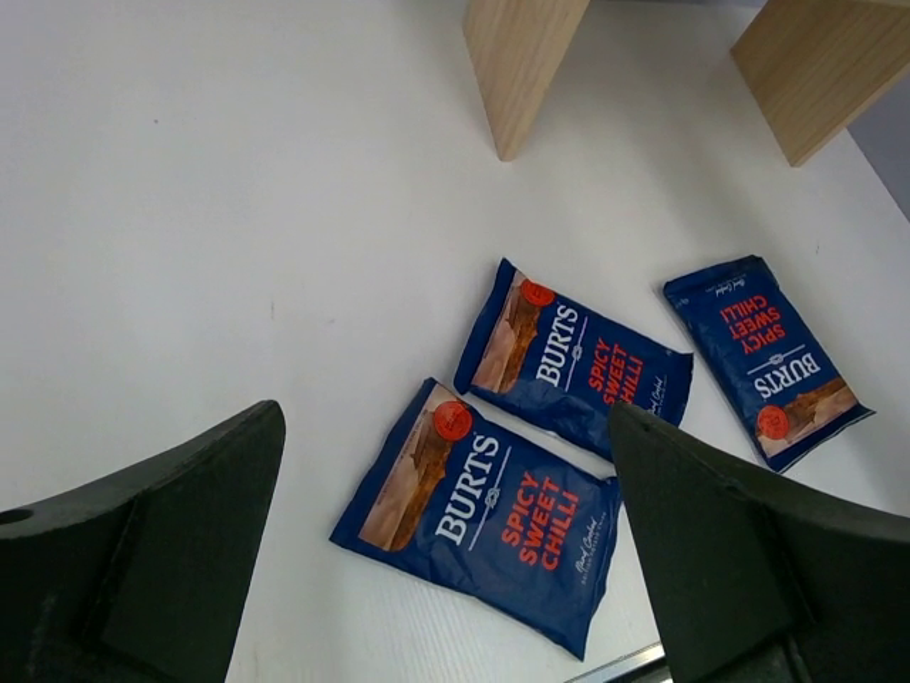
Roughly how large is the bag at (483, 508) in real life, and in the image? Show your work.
True size ≈ 18.3 cm
Opposite edges: (377, 458), (607, 566)
Apparent size = sqrt((607 - 377)^2 + (566 - 458)^2) = 254 px
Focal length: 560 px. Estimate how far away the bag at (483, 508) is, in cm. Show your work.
Distance from the camera = focal length * true size / apparent size = 560 * 18.3 / 254 = 40.3 cm
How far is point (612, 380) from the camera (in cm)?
45.3
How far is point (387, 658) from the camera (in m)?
0.356
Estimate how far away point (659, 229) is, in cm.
57.2
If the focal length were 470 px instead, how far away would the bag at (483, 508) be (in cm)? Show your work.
Distance from the camera = focal length * true size / apparent size = 470 * 18.3 / 254 = 33.9 cm
